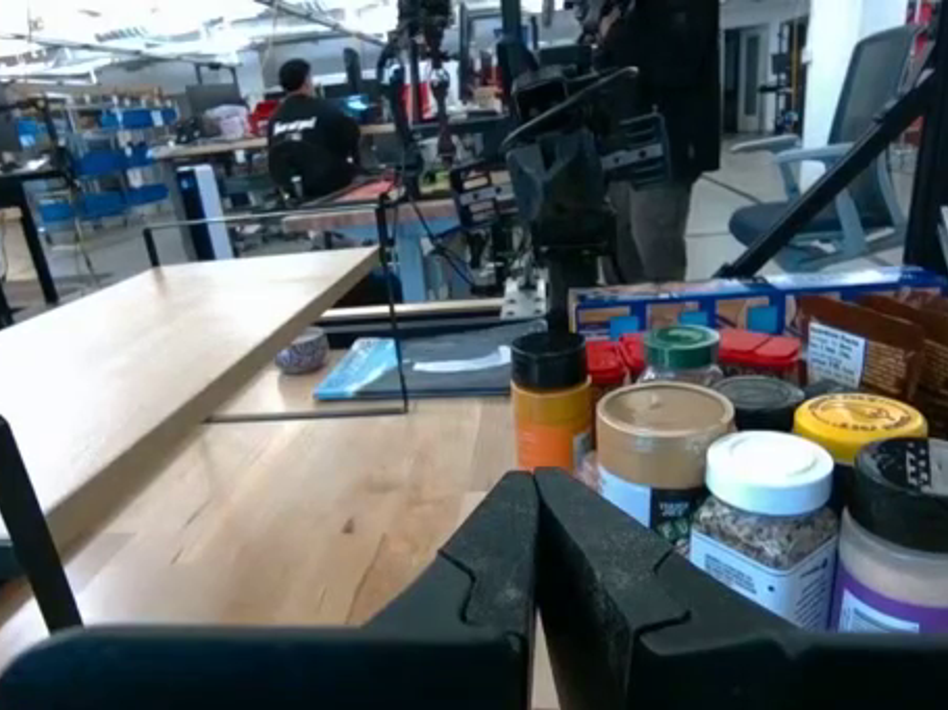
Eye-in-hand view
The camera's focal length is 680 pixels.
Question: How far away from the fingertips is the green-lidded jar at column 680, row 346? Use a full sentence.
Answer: The Euclidean distance from the gripper fingertips to the green-lidded jar at column 680, row 346 is 28.8 centimetres.

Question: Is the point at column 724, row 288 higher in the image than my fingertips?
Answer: Yes.

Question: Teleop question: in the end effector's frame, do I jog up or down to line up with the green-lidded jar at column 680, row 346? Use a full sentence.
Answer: For pointing at the green-lidded jar at column 680, row 346, the required vertical shift in the end effector's frame is down.

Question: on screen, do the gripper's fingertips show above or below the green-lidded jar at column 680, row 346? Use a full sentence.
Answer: The gripper's fingertips appear below the green-lidded jar at column 680, row 346 in the picture.

